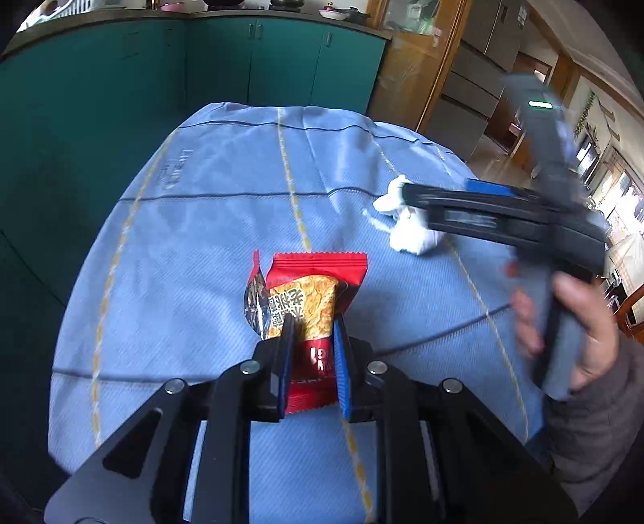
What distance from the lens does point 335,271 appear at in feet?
0.41

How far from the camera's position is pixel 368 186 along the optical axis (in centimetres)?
26.5

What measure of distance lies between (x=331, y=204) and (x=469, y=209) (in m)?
0.13

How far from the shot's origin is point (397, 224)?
213mm

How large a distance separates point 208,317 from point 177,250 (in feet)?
0.21

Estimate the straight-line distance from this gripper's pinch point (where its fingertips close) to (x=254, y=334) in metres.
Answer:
0.04

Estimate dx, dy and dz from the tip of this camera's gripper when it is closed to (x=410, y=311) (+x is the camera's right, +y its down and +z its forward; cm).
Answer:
(7.4, 0.5, 4.3)

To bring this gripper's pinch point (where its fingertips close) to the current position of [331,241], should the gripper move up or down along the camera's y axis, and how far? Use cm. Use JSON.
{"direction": "up", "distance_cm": 5.0}

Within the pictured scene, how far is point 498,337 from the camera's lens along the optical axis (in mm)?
170

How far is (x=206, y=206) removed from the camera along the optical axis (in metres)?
0.20

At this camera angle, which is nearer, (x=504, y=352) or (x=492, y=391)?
(x=492, y=391)

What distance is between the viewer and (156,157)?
0.24 m

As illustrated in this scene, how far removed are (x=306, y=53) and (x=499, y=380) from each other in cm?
169.9

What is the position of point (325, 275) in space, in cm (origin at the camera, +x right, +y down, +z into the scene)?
(0.7, 0.8, 12.0)

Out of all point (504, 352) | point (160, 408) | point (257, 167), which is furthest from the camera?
point (257, 167)

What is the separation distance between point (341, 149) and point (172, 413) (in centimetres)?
32.3

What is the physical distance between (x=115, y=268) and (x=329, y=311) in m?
0.17

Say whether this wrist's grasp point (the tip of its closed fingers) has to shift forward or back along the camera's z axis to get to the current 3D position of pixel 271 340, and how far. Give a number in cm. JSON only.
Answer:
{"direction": "back", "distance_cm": 3.6}

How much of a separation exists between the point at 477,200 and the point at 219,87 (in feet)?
5.46

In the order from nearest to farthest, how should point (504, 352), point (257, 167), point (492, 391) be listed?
point (492, 391) → point (504, 352) → point (257, 167)

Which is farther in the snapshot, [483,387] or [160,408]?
[483,387]

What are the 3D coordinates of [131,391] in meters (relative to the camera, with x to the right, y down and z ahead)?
(-0.107, 0.078, 0.101)

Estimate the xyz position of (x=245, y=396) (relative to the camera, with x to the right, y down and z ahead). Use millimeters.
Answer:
(-20, 41, 64)

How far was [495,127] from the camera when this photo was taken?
3.23 m

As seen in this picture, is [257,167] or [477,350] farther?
[257,167]

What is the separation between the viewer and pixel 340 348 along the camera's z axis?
8.8 cm

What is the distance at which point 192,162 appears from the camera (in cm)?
24.4
